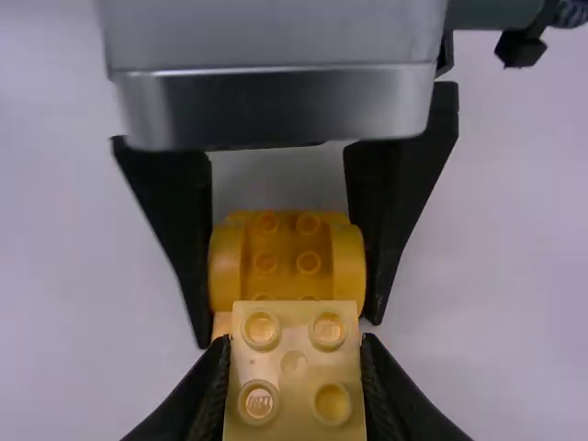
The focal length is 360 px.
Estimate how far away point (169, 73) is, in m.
0.064
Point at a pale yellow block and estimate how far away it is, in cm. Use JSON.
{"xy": [295, 376], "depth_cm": 8.5}
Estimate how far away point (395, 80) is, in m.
0.070
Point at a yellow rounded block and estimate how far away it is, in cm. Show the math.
Location: (288, 254)
Opposite edges: (208, 260), (364, 262)
Size in pixels = sqrt((364 - 208)^2 + (262 - 260)^2) = 156 px
True size: about 5.2 cm
Distance = focal length * true size / size in pixels = 360 * 5.2 / 156 = 12.0 cm
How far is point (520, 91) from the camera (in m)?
0.224
